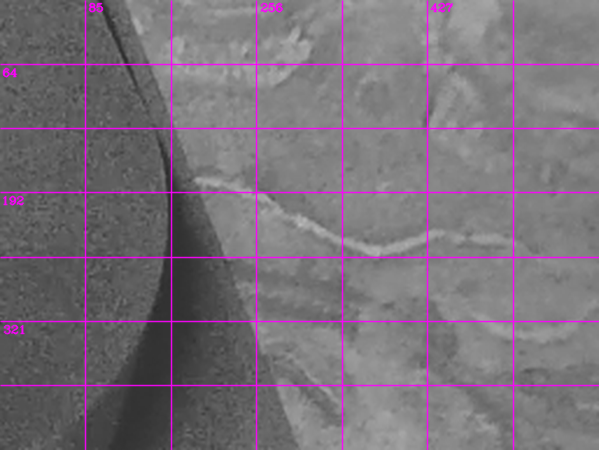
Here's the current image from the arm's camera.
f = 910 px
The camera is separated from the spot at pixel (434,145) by 6.2 centimetres.
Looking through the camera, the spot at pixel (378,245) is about 6.7 centimetres away.
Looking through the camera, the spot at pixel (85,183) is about 8.1 centimetres away.
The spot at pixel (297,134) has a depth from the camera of 6.8 centimetres.
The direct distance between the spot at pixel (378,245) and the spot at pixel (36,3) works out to 3.7 centimetres.
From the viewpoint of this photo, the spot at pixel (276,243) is 7.2 centimetres away.
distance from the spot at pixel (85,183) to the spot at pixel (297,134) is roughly 2.4 centimetres
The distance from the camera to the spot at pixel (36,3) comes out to 7.8 centimetres.
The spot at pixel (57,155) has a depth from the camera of 8.2 centimetres.
